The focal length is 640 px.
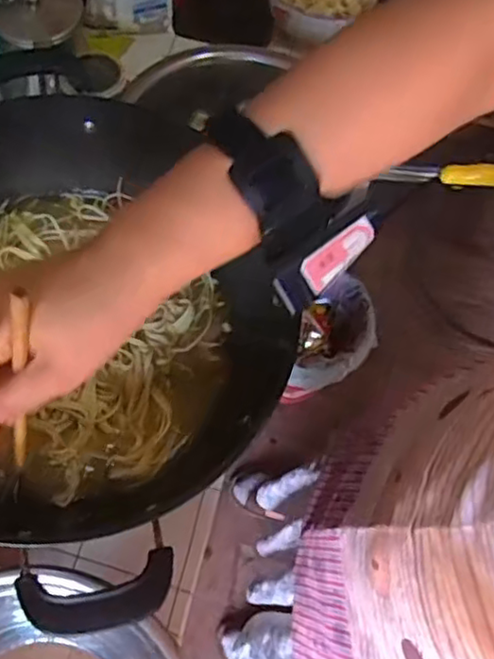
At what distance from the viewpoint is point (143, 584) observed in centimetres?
38.5

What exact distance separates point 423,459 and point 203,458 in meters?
0.174

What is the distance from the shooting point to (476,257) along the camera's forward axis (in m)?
1.668

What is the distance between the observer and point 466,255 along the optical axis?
5.468ft

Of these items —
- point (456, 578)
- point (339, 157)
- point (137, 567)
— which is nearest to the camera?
point (339, 157)

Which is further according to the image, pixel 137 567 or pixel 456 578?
pixel 137 567

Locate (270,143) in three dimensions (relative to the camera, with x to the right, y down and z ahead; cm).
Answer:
(0.9, -8.9, 31.5)

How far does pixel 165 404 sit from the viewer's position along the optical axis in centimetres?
54.2

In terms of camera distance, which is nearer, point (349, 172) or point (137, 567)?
point (349, 172)

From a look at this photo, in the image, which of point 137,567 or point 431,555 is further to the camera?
point 137,567

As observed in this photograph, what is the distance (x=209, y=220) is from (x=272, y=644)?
70.3 centimetres

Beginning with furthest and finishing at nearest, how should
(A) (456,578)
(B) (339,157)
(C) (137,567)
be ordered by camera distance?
(C) (137,567) → (A) (456,578) → (B) (339,157)

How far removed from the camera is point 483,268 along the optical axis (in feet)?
5.518

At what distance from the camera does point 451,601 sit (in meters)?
0.397

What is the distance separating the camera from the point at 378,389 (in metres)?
1.523

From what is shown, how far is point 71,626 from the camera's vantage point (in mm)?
363

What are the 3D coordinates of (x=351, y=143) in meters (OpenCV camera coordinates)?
(0.052, -0.096, 0.348)

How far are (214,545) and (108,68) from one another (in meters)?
0.957

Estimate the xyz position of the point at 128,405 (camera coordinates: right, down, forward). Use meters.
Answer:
(-0.103, 0.066, 0.533)

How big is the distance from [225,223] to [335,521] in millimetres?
417

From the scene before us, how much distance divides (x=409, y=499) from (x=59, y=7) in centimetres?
63.8

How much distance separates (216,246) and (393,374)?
1.266 meters

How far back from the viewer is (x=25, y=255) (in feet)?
1.891
